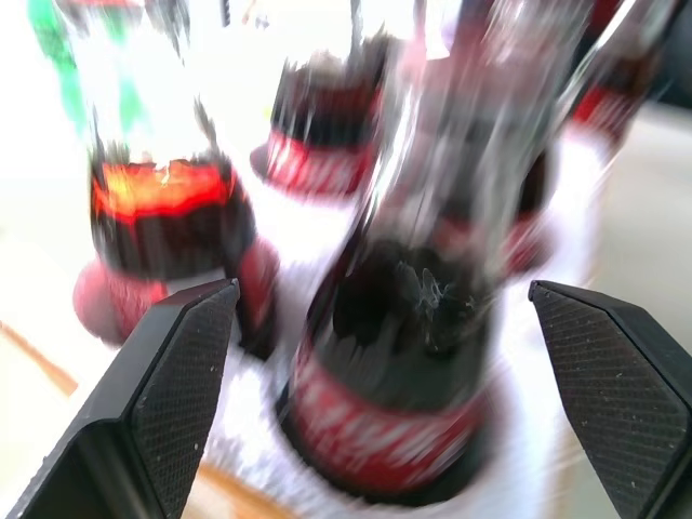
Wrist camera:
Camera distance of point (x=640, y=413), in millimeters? 66 mm.
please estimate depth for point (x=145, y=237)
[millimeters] 115 mm from the camera.
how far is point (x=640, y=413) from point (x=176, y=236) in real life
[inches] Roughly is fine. ~4 in
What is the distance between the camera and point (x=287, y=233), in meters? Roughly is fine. Looks like 0.18 m.
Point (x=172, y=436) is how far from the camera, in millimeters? Roughly 67 mm.
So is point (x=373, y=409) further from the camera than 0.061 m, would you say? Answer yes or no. yes
